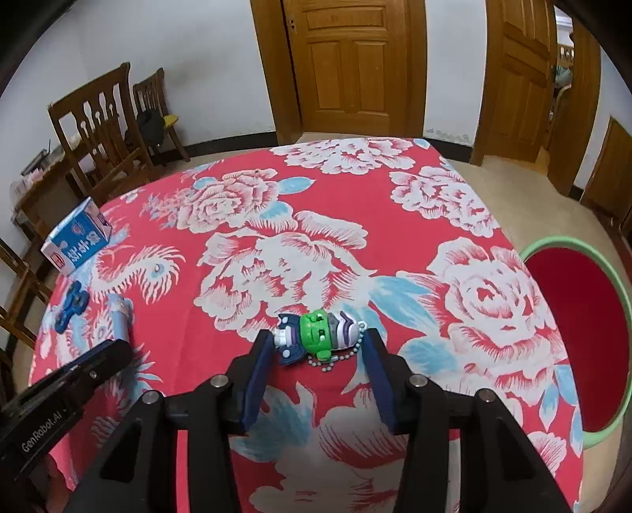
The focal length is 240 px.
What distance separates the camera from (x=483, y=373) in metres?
0.105

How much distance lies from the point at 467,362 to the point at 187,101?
6.994 ft

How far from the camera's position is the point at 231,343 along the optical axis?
137 millimetres

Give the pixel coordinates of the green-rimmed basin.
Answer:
(615, 276)

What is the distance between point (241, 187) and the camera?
0.802 feet

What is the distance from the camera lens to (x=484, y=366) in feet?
0.351

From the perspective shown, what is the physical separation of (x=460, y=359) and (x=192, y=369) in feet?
0.521

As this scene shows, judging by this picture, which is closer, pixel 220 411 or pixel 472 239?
pixel 220 411

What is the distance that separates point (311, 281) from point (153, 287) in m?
0.136

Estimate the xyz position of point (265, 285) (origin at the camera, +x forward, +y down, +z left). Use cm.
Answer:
(15.9, 0.8, 3.4)

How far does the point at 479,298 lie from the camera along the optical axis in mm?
133

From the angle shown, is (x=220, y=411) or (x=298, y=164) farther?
(x=298, y=164)

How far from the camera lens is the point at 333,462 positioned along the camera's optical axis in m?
0.091

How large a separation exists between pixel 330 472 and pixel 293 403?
4.2 centimetres

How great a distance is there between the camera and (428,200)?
19.8cm

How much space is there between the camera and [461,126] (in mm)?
1094

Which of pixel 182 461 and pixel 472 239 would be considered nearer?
pixel 182 461

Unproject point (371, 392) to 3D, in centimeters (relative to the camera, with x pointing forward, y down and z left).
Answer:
(11.1, 6.0, -2.8)
